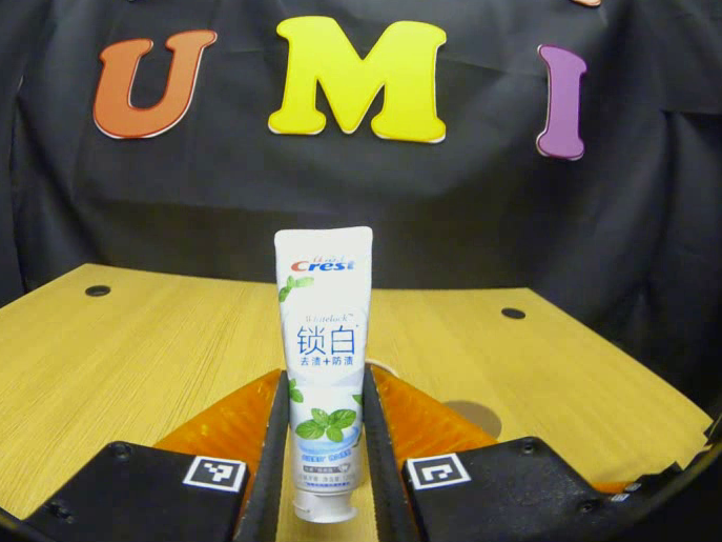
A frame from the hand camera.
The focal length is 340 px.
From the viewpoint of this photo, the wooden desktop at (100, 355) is 31.3cm away.
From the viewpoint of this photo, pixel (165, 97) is 51.2cm away.
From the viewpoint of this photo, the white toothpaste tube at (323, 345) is 12.5cm away.
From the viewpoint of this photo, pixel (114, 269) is 55.5cm away.
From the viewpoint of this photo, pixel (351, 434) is 12.7cm away.
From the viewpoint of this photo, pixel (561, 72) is 53.3cm away.
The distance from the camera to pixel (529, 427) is 30.0cm.
